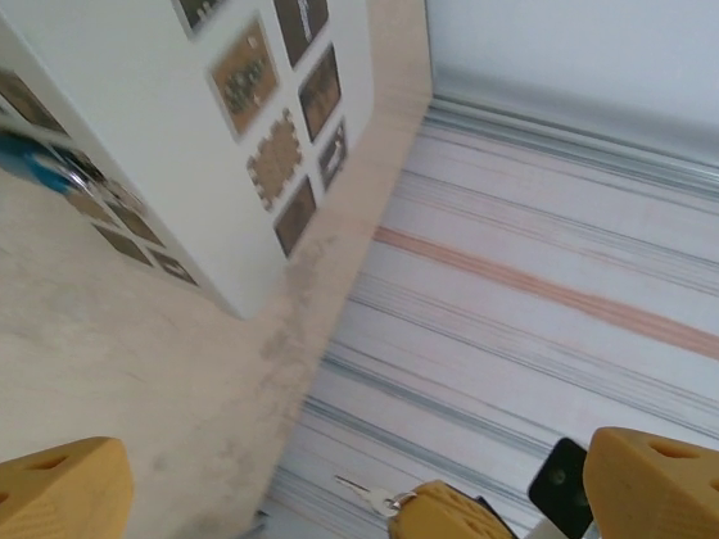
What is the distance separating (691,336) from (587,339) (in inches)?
5.54

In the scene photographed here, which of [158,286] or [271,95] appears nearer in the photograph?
[271,95]

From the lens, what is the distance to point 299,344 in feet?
2.06

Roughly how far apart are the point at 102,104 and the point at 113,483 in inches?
4.25

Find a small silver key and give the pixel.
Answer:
(376,493)

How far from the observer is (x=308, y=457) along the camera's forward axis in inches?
30.17

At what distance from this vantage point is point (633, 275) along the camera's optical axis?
75.5 centimetres

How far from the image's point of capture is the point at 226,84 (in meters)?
0.19

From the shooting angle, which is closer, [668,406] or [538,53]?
[668,406]

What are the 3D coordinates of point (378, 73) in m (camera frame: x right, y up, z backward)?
(0.021, 0.220, -0.563)

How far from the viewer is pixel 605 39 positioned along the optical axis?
688 mm

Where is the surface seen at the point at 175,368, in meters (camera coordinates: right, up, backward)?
(-0.142, -0.077, -0.382)

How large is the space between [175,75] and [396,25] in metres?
0.46

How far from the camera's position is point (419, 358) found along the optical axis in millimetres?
777

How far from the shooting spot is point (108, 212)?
22.5cm

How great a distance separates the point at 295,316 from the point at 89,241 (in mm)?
332

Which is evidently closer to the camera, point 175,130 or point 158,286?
point 175,130

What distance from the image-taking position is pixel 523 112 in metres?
0.84
